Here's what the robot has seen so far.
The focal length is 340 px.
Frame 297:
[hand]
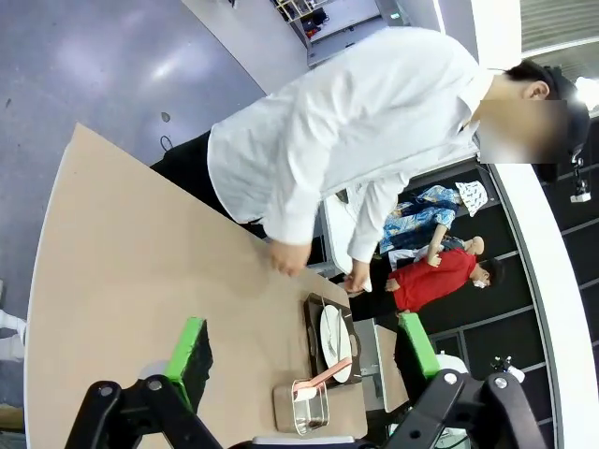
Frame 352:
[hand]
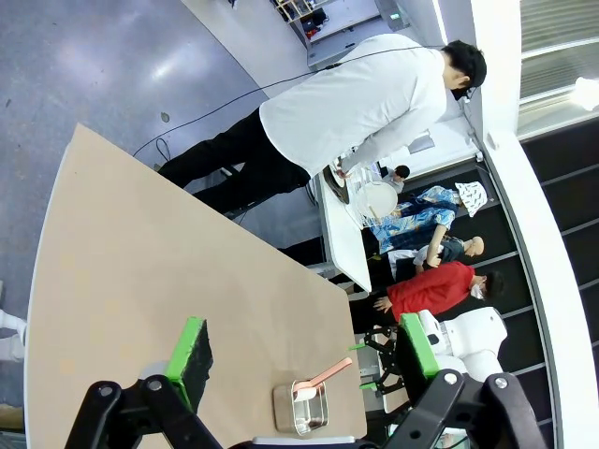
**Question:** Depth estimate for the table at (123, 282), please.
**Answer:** Maybe 43.5 cm.

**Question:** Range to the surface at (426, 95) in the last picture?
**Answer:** 100.9 cm from the camera.

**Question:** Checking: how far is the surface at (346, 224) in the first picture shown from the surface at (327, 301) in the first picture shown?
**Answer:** I get 68.5 cm.

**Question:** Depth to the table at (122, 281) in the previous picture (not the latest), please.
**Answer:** Looks like 43.4 cm.

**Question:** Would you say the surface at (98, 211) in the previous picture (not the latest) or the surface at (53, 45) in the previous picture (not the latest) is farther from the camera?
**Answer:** That's the surface at (53, 45) in the previous picture (not the latest).

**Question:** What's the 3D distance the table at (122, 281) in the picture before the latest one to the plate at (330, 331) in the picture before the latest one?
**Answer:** 74.0 cm

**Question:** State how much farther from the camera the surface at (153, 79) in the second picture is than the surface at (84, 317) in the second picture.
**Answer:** About 139.2 cm further away.

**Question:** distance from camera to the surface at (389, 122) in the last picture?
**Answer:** Maybe 109.3 cm.

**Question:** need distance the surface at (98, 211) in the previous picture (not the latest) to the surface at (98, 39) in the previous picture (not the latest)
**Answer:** About 155.3 cm, straight-line.

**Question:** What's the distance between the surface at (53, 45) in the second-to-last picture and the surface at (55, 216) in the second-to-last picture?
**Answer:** The distance is about 136.8 cm.

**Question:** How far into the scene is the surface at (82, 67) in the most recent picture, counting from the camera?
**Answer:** 125.9 cm.

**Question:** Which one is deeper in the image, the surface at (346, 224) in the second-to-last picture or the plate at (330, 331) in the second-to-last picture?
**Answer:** The surface at (346, 224) in the second-to-last picture lies farther out.

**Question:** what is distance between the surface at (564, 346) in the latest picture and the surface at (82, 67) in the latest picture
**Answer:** Straight line: 504.4 cm.

